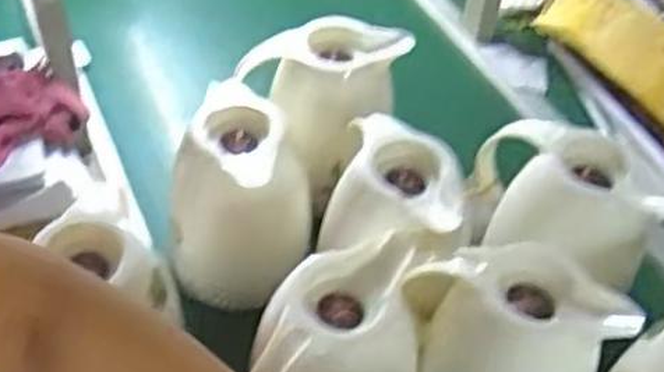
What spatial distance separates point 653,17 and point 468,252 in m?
0.470

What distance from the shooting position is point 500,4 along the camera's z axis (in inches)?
49.90

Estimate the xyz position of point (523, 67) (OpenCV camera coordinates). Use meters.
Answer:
(0.264, -0.165, 1.167)

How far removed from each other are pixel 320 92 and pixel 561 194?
0.258 m

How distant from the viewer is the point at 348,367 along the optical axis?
2.053ft

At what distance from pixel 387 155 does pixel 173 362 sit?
0.392m

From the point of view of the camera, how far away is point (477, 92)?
116.0 cm

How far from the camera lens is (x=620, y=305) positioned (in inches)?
26.08

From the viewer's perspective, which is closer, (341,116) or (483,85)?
(341,116)

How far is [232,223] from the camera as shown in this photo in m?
0.771

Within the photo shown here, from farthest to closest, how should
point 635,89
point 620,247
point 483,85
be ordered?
point 483,85 → point 635,89 → point 620,247

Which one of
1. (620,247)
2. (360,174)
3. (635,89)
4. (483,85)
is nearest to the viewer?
(360,174)

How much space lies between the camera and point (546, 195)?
77.3 centimetres

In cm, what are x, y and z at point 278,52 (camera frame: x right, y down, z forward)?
(-5.5, -13.7, 84.6)

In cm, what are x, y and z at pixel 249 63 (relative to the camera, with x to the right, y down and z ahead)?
(-8.4, -12.4, 83.5)

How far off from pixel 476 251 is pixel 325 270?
125 mm

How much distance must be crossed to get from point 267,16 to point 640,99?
2.020 ft

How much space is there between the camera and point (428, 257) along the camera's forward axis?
69.4 cm

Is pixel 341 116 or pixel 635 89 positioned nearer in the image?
pixel 341 116

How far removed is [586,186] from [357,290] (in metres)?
0.231

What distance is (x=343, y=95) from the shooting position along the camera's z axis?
0.850 metres

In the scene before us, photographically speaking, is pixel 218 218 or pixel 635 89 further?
pixel 635 89

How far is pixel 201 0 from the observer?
136.0cm
